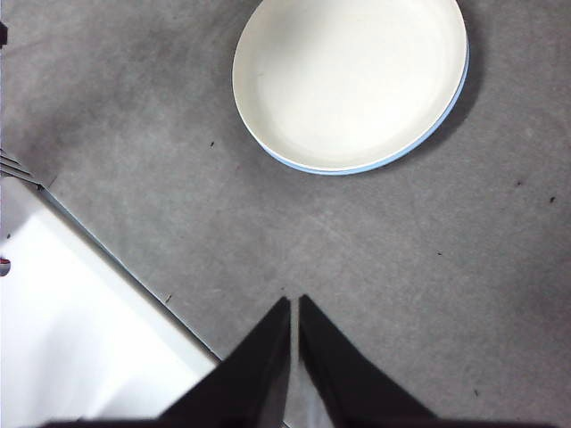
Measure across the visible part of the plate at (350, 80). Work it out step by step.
Actual size: about 20.1 cm
Edges: (233, 87), (462, 87)
Size in the image = 462 - 233 = 229 px
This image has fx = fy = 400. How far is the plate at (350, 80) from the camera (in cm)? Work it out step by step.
Depth = focal length * actual size / size in the image = 400 * 20.1 / 229 = 35.1 cm
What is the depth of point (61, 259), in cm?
43.3
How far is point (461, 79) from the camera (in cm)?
31.1
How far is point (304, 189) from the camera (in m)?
0.364
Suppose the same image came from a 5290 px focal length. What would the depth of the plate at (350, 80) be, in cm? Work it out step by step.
Depth = focal length * actual size / size in the image = 5290 * 20.1 / 229 = 464.3 cm
